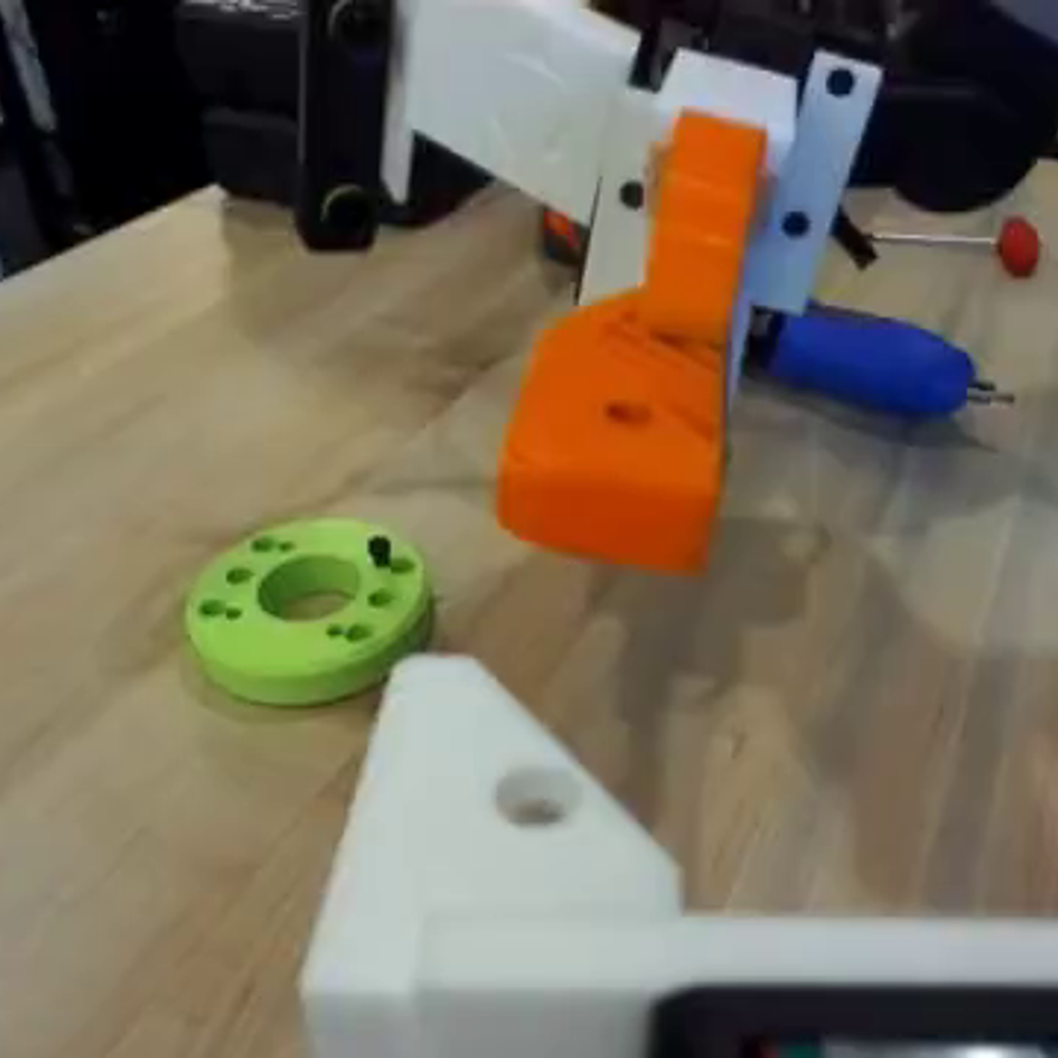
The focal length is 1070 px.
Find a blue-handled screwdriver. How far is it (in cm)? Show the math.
Location: (877, 360)
Edge pixels: (867, 410), (890, 319)
Apparent size = √((890 − 867)² + (410 − 319)²) = 94 px
Real size ≈ 4.7 cm
Distance from the camera = focal length × real size ÷ apparent size = 1070 × 4.7 ÷ 94 = 53.5 cm
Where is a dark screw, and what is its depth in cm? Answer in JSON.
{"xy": [380, 551], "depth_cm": 41.1}
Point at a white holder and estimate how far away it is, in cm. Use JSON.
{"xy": [492, 853], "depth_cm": 11.4}
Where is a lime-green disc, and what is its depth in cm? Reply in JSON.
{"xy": [310, 612], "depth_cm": 41.7}
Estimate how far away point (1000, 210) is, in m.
0.80
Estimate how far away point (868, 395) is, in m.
0.54
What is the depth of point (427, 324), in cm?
61.8
